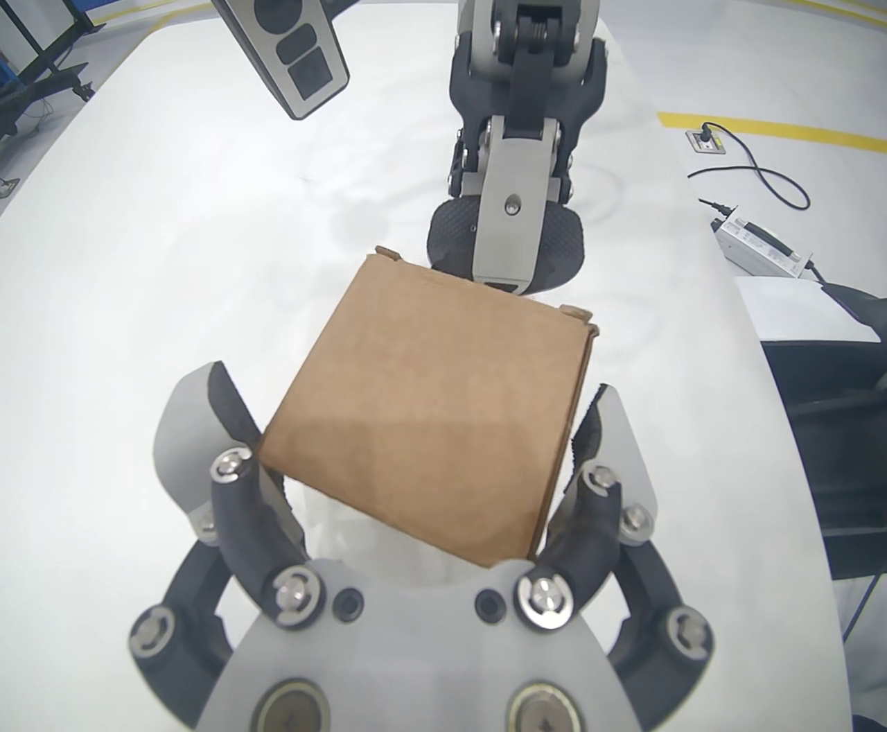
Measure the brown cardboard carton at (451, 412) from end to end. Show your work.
Actual span ≈ 8.2 cm
Edges: (302, 366), (565, 448)
Span in pixels = √((565 − 302)² + (448 − 366)²) = 275 px
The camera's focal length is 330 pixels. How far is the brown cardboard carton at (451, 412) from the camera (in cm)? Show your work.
Distance from the camera = focal length × actual span ÷ span in pixels = 330 × 8.2 ÷ 275 = 9.8 cm
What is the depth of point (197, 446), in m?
0.077
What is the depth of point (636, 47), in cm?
141.7
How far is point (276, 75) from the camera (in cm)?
11.8
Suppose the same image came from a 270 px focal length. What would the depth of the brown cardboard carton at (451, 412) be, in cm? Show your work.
Distance from the camera = focal length × actual span ÷ span in pixels = 270 × 8.2 ÷ 275 = 8.1 cm
